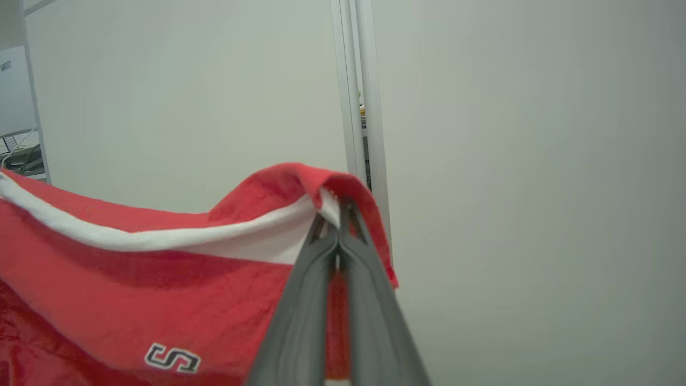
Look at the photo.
> Checking: how far is the surface at (x=616, y=258) from my camera right now?
Approx. 46.1 centimetres.
> Is it the surface at (x=308, y=143) or the surface at (x=87, y=141) that's closer to the camera?
The surface at (x=308, y=143).
> Need depth of the surface at (x=594, y=201) from the camera.
Approx. 46.3 centimetres.
> The surface at (x=423, y=274) — depth?
Approx. 55.8 centimetres.
> Tell me if the surface at (x=553, y=38) is beyond 95 centimetres from the camera. True or false?
False.
> Work out how far the surface at (x=607, y=372) is from the camera's viewpoint.
Approx. 47.5 centimetres.
